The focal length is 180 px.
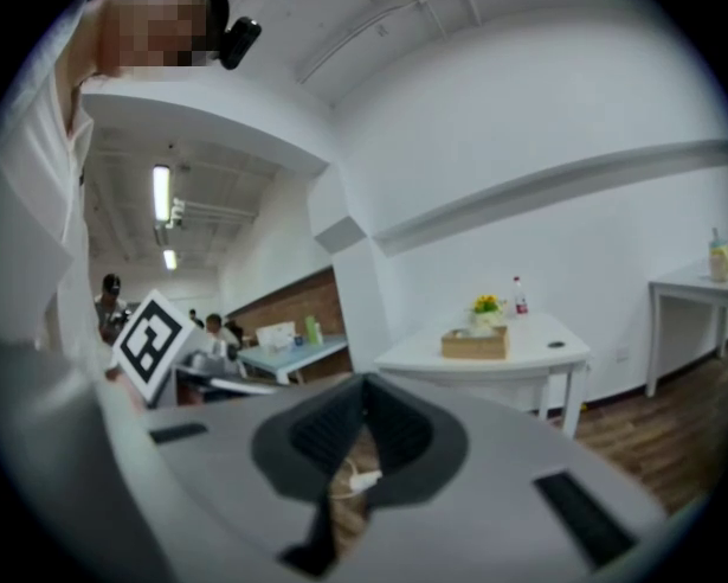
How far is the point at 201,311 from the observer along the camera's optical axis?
14.156 feet

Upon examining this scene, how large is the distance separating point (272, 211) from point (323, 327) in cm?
174.8

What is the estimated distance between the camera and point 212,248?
3.656 meters

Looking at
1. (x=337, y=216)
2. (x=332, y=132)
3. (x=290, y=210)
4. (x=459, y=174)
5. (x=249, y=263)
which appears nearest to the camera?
(x=459, y=174)

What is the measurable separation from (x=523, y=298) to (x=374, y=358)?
997 mm

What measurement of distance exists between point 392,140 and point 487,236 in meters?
0.925

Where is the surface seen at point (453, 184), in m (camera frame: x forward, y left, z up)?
(0.855, -0.508, 0.601)

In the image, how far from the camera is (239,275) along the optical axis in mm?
3212

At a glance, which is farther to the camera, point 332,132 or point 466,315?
point 332,132

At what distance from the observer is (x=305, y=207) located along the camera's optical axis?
5.678 ft

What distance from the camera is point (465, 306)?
102.6 centimetres

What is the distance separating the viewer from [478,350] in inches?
20.36

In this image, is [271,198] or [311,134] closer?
[311,134]

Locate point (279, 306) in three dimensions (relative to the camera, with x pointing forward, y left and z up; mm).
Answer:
(2435, 1214, -217)

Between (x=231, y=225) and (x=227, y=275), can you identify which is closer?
(x=231, y=225)

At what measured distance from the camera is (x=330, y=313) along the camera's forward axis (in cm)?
179.5

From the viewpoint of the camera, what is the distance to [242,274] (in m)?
3.112

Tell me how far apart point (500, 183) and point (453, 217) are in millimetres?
346

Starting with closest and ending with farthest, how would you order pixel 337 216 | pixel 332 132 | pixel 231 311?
pixel 337 216 → pixel 332 132 → pixel 231 311

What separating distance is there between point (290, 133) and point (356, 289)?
1.246 meters

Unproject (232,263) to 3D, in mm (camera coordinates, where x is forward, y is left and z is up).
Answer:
(3564, 3047, 639)

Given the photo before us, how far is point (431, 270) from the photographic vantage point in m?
1.140

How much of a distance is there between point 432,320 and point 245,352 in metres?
1.715
